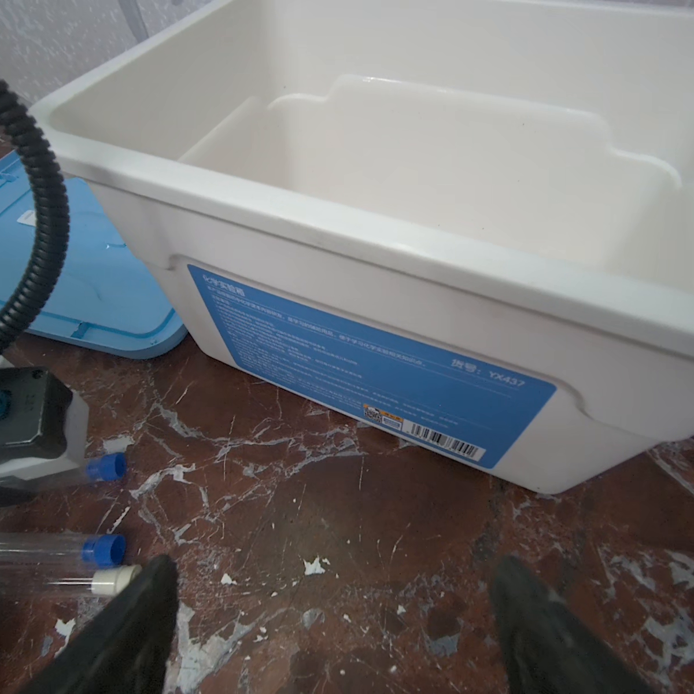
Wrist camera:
After turning this image 90 degrees to the left, is the white bin @ <531, 227> in the top or bottom half?
Answer: Top
Is it true that the blue lid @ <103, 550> is anywhere but the left half of the image?
Answer: No
